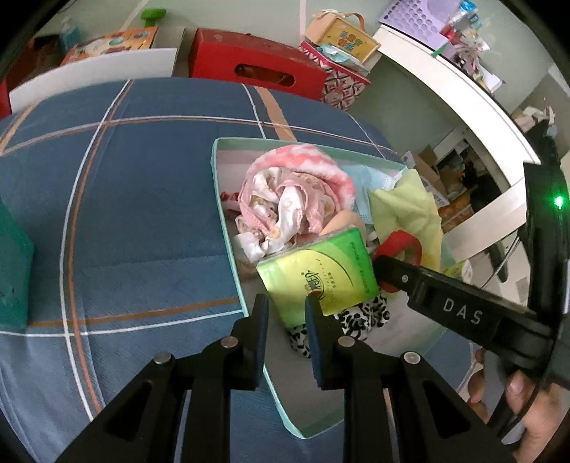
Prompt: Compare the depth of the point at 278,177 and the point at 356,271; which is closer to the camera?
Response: Depth-wise, of the point at 278,177 and the point at 356,271, the nearer is the point at 356,271.

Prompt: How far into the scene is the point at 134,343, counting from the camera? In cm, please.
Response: Seen from the camera, the point at 134,343 lies at a depth of 10.3 cm.

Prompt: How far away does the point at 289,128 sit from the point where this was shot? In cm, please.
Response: From the lens, the point at 289,128 is about 27.1 cm away.

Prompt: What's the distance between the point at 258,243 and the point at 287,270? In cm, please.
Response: Between the point at 258,243 and the point at 287,270, the distance is 2.6 cm.

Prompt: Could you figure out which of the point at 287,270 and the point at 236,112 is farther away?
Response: Given the point at 287,270 and the point at 236,112, the farther one from the lens is the point at 236,112.

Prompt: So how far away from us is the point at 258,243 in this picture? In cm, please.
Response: The point at 258,243 is at a depth of 13.4 cm.

